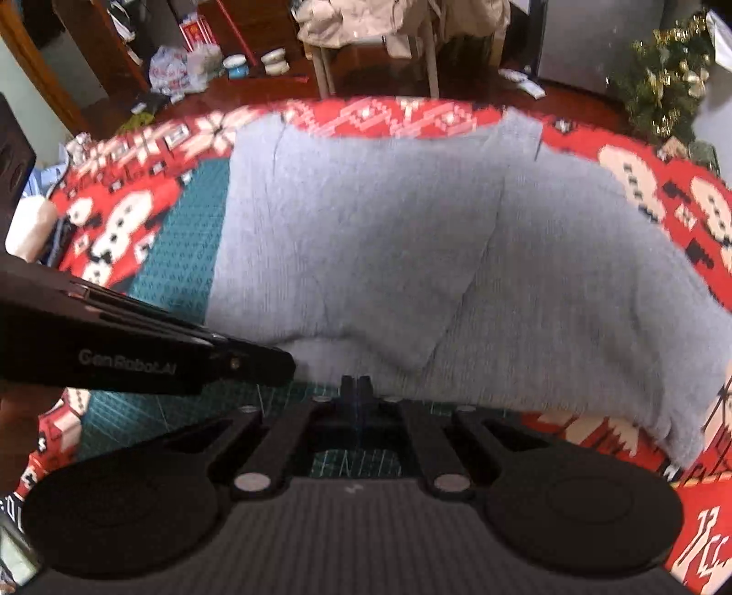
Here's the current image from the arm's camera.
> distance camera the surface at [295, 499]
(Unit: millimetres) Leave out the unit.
51
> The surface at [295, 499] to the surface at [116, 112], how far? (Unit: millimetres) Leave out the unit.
3036
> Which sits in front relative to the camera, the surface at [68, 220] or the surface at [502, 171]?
surface at [502, 171]
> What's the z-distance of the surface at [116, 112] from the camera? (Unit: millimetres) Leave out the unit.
1882
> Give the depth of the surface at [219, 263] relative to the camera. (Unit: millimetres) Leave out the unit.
233
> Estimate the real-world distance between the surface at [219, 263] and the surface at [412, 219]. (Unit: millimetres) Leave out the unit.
140
